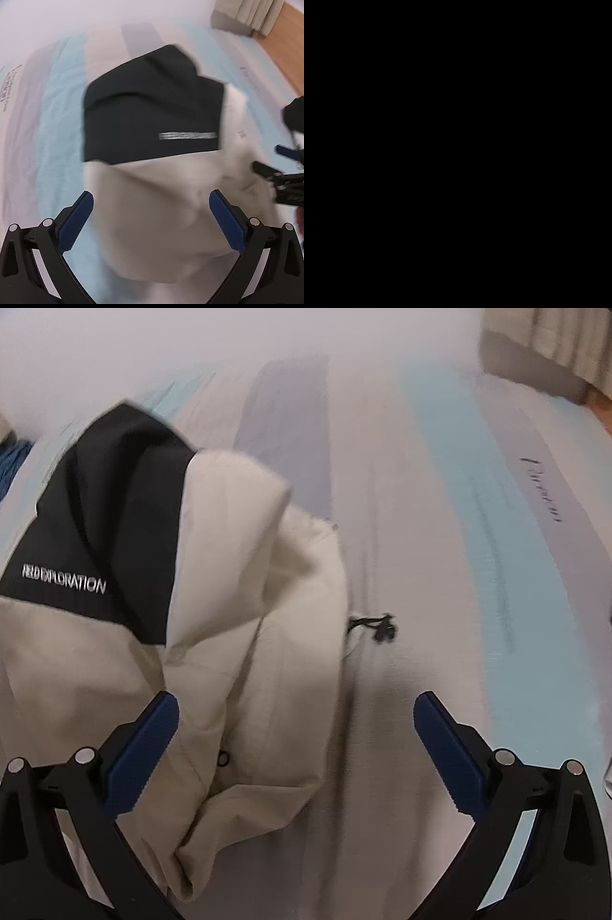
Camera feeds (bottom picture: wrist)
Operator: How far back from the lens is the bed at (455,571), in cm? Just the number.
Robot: 26.8
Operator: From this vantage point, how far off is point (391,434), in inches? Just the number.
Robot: 14.5
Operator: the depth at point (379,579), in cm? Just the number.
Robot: 27.0
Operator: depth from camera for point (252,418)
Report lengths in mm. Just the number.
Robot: 412
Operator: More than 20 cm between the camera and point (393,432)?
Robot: Yes
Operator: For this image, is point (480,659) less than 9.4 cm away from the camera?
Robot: No
